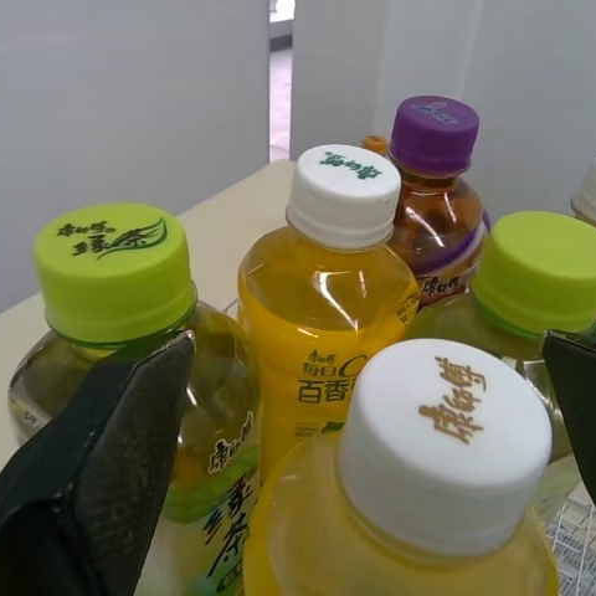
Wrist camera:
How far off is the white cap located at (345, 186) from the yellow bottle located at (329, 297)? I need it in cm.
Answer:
3.3
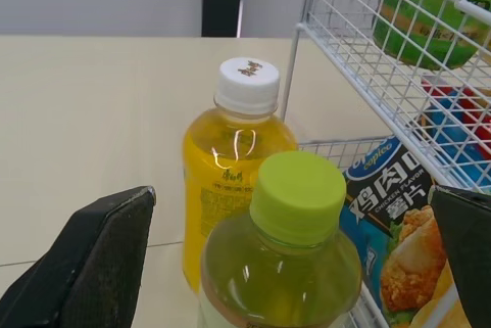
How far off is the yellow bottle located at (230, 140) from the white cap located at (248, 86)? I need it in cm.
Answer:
2.9
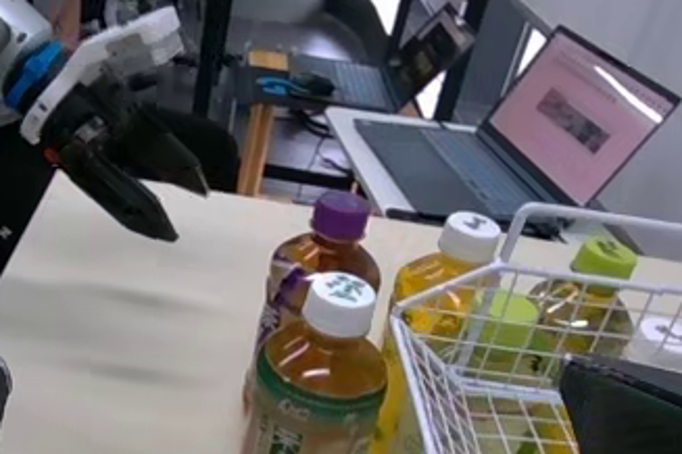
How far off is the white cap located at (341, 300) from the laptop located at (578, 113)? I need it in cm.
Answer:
101.6
